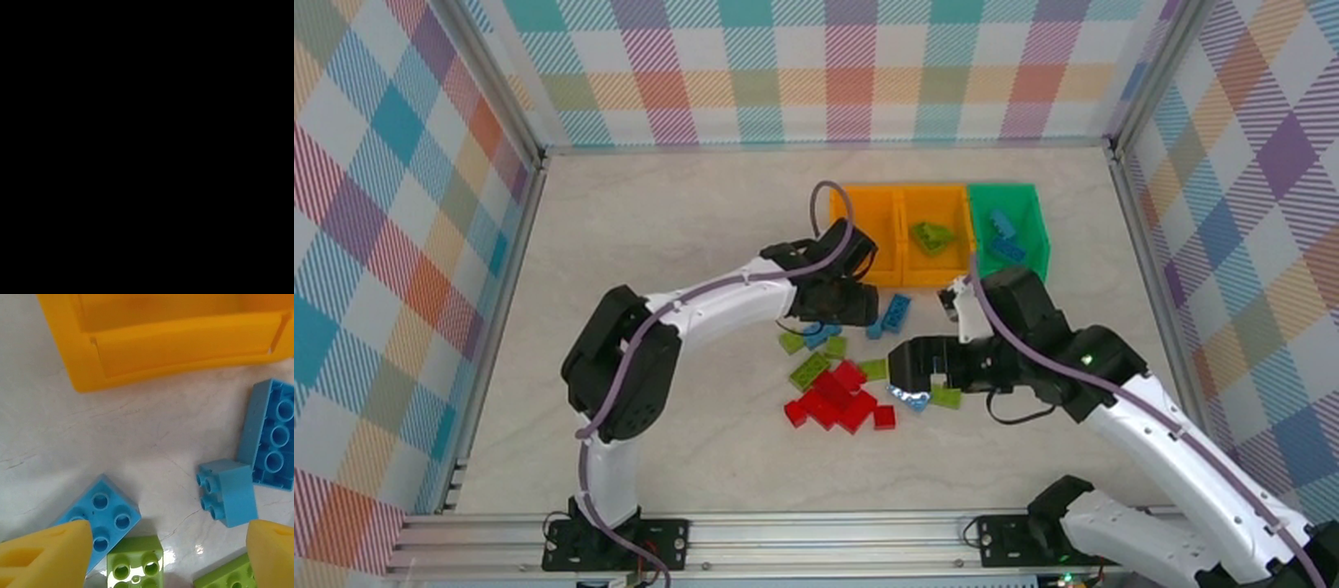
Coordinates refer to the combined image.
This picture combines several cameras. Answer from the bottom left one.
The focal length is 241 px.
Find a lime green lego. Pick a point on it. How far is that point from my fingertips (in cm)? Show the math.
Where the fingertips would meet: at (169, 533), depth: about 9.3 cm
Lime green lego: at (135, 563), depth: about 13.3 cm
Ahead = object depth - fingertip depth = 13.3 - 9.3 = 4.0 cm
Right of the fingertips: about -1.8 cm
Down from the fingertips: about 3.3 cm
Distance = sqrt(ahead^2 + right^2 + down^2) = sqrt(4.0^2 + (-1.8)^2 + 3.3^2) = 5.5 cm
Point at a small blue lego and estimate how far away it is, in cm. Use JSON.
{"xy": [227, 491], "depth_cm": 13.0}
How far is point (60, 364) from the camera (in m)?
0.138
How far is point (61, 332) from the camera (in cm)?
8.9
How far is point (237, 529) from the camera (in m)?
0.167
